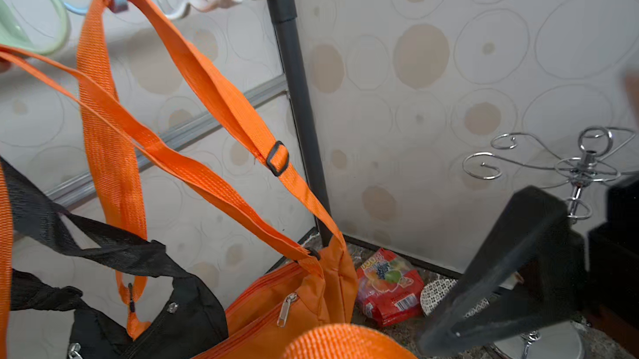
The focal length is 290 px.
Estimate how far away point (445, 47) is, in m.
0.524
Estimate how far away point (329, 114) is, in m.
0.769
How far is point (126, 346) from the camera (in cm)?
30.8
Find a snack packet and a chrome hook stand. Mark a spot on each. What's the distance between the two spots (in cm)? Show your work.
Snack packet: pixel (388, 286), depth ≈ 63.5 cm
Chrome hook stand: pixel (579, 169), depth ≈ 35.3 cm
Offset in the image plane ≈ 24.1 cm
Depth offset = 63.5 - 35.3 = 28.2 cm
Total distance = √(offset in the image plane² + depth offset²) = √(24.1² + 28.2²) = 37.1 cm
